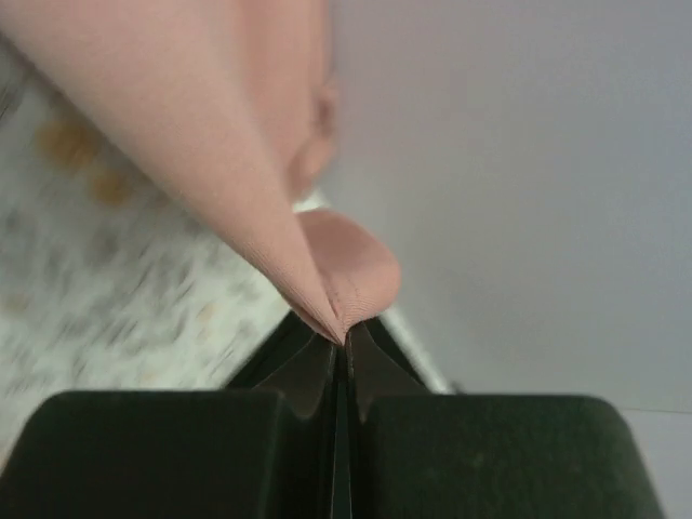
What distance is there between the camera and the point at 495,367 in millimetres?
557

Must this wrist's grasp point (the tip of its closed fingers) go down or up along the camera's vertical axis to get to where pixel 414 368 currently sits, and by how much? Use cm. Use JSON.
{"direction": "down", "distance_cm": 10.9}

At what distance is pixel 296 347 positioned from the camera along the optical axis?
0.384 m

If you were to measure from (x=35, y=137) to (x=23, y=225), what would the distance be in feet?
0.201

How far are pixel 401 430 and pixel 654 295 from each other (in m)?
0.446

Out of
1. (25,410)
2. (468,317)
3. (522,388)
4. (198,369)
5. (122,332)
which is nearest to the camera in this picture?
(25,410)

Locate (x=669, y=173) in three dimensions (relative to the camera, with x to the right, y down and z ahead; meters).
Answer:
(0.243, -0.068, 0.316)

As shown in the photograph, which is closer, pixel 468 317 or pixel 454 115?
pixel 454 115

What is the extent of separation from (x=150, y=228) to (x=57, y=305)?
0.275ft

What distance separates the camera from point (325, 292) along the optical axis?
0.471ft

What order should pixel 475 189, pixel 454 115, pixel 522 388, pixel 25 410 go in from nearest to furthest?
pixel 25 410 → pixel 454 115 → pixel 475 189 → pixel 522 388

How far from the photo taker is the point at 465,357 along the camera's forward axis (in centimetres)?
57.3

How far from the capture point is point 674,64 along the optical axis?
0.276 m

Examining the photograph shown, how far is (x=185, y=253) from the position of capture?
343mm

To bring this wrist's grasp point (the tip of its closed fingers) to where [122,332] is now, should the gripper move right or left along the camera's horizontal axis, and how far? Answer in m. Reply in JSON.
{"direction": "left", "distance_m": 0.159}

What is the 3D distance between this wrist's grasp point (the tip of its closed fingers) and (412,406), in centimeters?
11.6

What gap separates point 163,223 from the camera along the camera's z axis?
335 millimetres

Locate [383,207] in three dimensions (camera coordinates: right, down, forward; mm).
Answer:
(41, -64, 474)

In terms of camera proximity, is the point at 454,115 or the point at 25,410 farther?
the point at 454,115

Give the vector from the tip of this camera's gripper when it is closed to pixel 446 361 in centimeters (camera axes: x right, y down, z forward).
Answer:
(14.2, 11.8, 45.0)

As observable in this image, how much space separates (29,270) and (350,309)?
242mm

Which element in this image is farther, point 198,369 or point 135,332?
point 198,369

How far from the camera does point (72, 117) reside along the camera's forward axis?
300mm

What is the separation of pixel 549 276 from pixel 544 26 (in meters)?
0.230

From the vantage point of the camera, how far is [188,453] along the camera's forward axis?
1.22 inches

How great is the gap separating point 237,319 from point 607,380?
1.351ft

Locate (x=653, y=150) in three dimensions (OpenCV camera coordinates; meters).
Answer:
(0.228, -0.084, 0.312)
